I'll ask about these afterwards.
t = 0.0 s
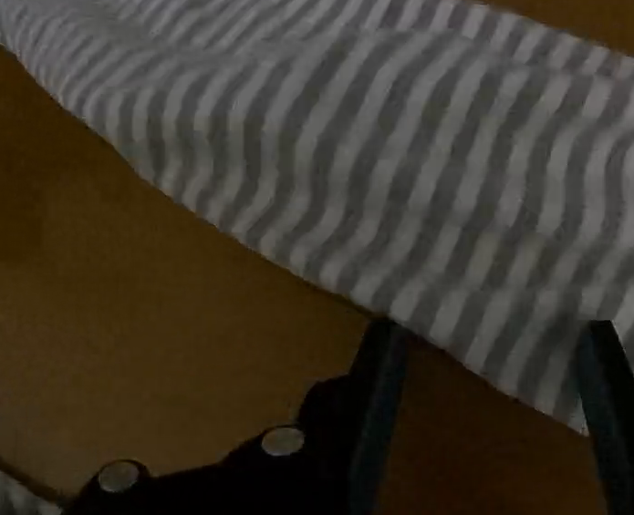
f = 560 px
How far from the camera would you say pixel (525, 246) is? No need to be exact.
16 cm
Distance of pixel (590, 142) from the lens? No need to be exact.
15 cm
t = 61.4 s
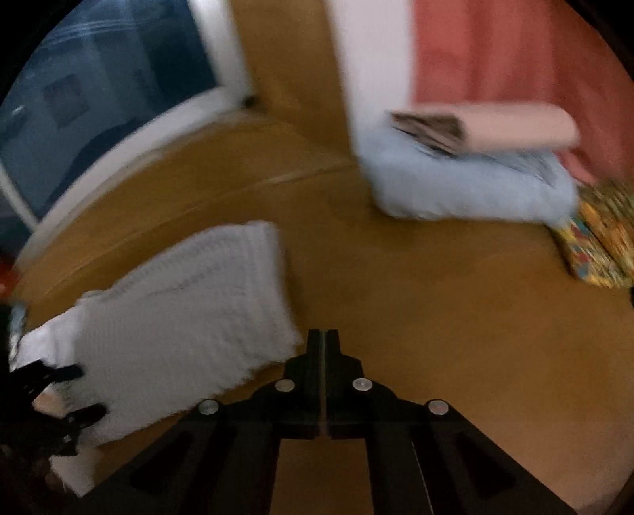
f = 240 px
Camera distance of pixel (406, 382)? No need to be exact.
15 cm
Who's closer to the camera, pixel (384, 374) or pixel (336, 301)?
Pixel (384, 374)
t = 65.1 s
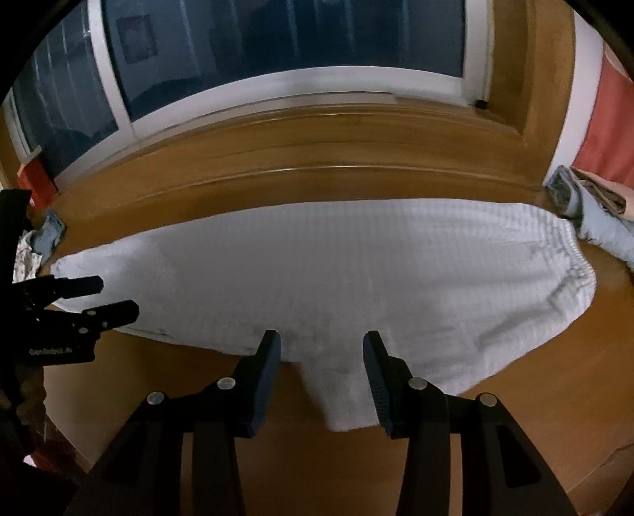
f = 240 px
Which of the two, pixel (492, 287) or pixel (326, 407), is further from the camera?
Pixel (492, 287)
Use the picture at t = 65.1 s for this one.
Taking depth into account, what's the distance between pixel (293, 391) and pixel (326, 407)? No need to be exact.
3 cm
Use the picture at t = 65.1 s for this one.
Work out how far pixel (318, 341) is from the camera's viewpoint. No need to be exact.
19 cm
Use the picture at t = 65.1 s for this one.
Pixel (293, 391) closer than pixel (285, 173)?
Yes
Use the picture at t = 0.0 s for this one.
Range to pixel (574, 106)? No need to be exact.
15 cm
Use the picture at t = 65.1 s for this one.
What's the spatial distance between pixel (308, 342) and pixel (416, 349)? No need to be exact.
9 cm
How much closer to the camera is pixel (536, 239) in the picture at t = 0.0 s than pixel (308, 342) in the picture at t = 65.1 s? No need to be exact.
4 cm
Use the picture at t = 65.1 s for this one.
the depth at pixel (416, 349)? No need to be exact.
18 cm
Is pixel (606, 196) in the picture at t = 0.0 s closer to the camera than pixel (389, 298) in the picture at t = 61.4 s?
Yes
